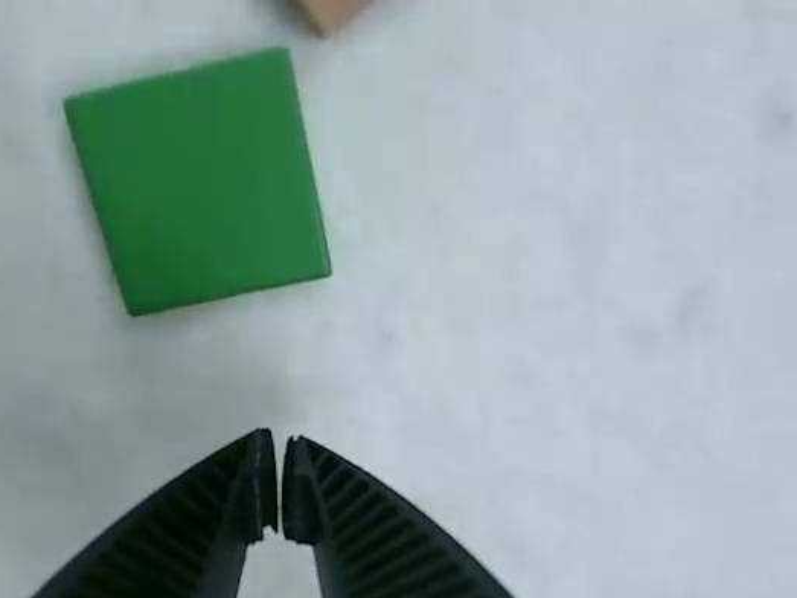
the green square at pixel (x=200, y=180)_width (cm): 3.5
